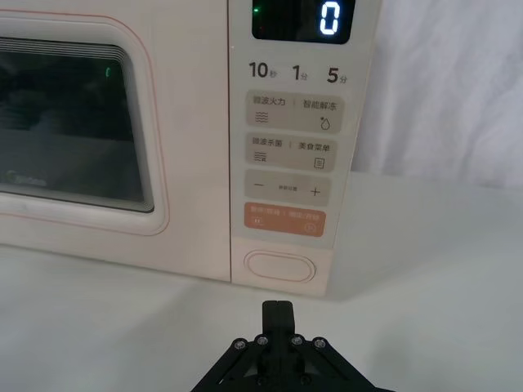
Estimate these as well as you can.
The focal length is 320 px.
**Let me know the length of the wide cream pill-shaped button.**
Somewhere around 5.7 cm.

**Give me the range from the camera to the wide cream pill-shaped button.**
Close to 25.7 cm.

